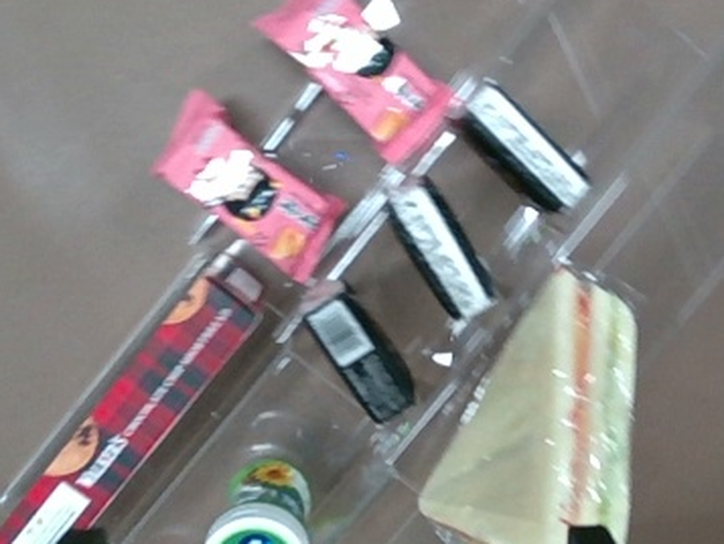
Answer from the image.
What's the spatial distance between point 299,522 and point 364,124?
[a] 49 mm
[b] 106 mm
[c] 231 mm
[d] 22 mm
c
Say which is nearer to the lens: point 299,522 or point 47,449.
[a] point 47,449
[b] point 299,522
b
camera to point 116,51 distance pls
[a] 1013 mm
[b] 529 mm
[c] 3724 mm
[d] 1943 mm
b
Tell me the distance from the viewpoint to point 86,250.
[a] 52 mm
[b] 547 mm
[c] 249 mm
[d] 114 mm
b
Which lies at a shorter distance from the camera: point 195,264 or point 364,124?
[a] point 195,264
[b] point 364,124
b
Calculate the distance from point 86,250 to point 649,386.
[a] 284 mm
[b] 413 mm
b
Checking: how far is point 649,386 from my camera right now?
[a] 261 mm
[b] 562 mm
b
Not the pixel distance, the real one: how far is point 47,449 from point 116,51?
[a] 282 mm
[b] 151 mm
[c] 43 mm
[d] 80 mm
a
